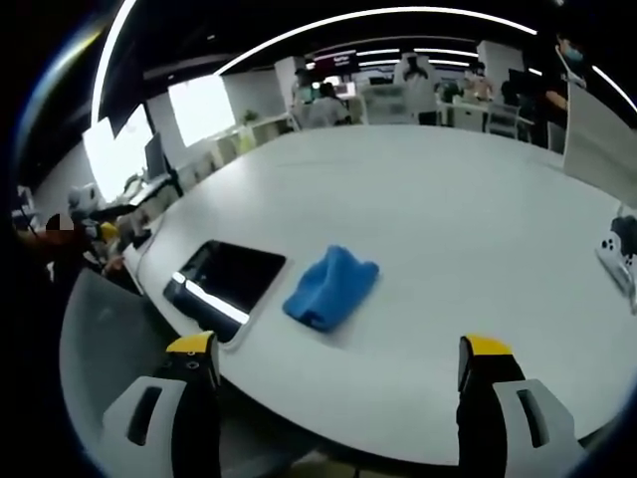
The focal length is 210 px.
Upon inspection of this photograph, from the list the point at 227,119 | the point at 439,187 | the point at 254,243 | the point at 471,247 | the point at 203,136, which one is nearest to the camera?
the point at 471,247

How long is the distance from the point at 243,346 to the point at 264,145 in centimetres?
119.7

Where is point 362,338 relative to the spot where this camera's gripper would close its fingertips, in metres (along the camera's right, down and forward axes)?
(0.023, 0.041, 0.071)

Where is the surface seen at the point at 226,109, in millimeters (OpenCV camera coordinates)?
(-2137, -2806, 3323)

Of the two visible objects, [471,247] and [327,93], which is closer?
[471,247]

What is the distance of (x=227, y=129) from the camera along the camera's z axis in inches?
138.56

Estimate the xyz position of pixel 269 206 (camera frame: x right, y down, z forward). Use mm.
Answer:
(-136, -85, 459)

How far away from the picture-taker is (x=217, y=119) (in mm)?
3257

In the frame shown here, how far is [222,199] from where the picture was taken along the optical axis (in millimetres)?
572

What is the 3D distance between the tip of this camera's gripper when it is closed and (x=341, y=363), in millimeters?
82

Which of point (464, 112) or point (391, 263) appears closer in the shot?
point (391, 263)

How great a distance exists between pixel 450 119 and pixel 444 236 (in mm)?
2702

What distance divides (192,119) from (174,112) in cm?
42.6

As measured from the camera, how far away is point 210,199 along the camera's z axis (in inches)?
23.73

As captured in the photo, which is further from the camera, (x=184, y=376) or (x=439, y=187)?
(x=439, y=187)

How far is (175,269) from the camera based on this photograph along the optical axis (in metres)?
0.350

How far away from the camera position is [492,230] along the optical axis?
0.894ft

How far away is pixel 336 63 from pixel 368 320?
331.8 cm

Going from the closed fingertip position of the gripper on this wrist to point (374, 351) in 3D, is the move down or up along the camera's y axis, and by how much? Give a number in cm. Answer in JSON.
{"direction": "down", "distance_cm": 5.1}

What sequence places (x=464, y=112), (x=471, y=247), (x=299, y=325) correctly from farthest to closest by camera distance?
(x=464, y=112) → (x=471, y=247) → (x=299, y=325)

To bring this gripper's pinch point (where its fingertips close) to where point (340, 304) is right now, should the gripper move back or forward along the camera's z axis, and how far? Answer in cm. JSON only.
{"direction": "forward", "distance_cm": 7.8}

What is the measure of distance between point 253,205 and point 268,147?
0.713m

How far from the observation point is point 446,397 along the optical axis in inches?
5.11

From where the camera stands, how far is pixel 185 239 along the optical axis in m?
0.438

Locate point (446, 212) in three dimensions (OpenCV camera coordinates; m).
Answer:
(0.207, -0.055, 0.328)

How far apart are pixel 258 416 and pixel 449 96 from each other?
3.410 meters

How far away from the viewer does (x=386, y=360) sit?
0.573 feet
